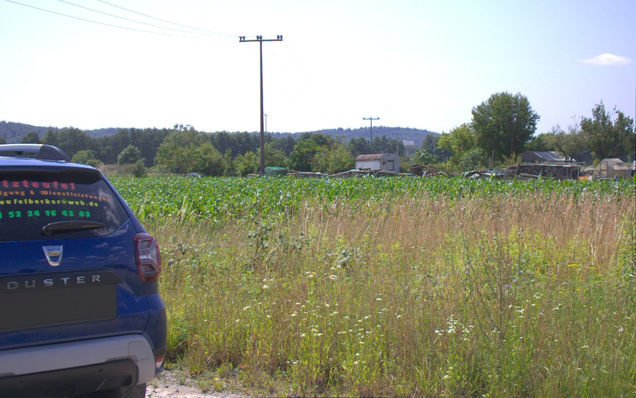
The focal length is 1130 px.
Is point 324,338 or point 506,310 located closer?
point 324,338

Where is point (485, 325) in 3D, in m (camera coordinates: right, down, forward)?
(1.14, 0.87, 7.64)

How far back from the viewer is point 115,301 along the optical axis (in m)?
5.61

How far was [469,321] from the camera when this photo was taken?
749 centimetres

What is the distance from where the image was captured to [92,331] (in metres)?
5.64

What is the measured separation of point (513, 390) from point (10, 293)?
123 inches

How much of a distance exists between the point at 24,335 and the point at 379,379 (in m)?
2.87

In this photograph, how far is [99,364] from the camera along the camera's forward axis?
5.64 m

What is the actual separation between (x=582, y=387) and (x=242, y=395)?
2.44 metres

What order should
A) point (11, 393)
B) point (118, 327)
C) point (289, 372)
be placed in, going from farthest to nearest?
point (289, 372) → point (118, 327) → point (11, 393)

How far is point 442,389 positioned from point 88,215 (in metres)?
2.81

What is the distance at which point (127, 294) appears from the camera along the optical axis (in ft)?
18.9

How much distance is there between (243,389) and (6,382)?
2.96 meters

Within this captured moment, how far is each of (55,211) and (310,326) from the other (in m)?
2.20

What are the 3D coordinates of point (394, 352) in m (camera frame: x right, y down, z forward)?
(0.54, 1.08, 7.86)

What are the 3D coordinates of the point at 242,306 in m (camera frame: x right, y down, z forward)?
(-0.60, 0.90, 9.21)

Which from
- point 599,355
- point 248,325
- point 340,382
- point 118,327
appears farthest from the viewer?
point 248,325

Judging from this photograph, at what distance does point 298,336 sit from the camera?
794 cm

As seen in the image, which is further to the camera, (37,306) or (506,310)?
(506,310)

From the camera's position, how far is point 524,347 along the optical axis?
281 inches

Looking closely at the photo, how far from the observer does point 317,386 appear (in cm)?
789

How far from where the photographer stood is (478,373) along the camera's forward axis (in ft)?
23.6

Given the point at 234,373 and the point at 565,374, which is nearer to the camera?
the point at 565,374
